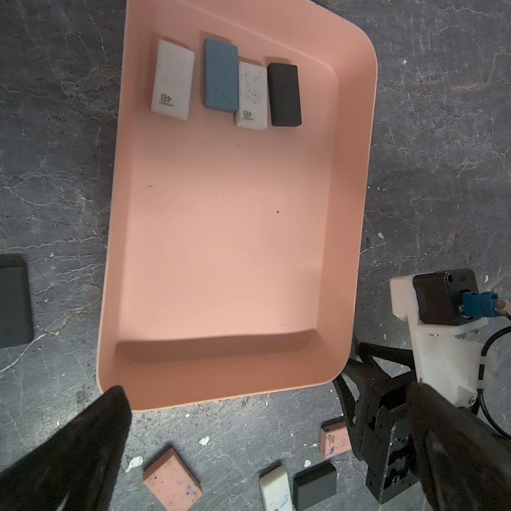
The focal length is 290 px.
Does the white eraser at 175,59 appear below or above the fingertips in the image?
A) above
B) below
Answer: A)
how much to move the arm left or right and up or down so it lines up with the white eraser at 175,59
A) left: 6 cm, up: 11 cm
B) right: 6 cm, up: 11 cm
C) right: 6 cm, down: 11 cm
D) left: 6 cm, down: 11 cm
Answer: A)
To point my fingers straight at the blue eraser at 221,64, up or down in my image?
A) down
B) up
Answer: B)
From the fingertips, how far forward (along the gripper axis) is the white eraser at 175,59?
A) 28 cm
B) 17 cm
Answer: B)
